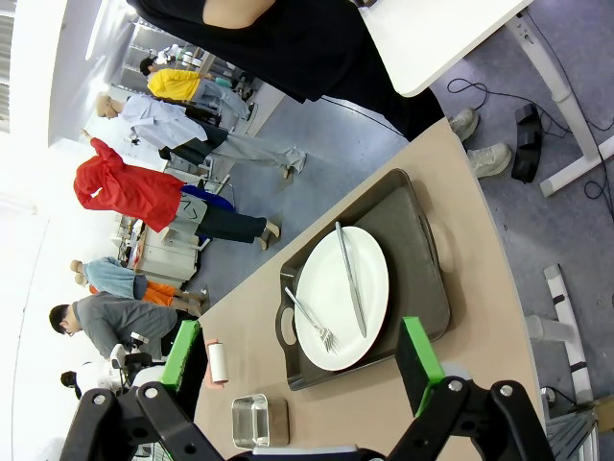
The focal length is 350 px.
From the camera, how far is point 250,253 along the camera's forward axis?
3150 mm

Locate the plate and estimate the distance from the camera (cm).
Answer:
(342, 288), 62.0 cm

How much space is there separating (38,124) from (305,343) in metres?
5.110

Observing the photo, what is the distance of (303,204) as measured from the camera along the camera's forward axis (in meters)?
2.510

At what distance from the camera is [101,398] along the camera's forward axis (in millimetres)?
84

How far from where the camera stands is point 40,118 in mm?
3575

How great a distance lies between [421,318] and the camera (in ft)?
1.547

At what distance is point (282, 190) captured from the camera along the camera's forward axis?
2.869 m

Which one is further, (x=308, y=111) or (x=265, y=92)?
(x=265, y=92)

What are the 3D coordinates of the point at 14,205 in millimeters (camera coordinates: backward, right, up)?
(-4158, -4681, 514)

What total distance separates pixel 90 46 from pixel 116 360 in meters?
4.806

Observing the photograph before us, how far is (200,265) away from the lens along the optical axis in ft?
14.814

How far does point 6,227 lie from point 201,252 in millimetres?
3287

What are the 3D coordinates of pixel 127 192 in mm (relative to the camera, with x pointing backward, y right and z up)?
(-2277, -1300, 321)

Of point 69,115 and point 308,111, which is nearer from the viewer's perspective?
point 308,111

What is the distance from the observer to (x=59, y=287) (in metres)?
4.149

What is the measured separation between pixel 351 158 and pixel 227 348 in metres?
1.484

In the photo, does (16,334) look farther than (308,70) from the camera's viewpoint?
Yes
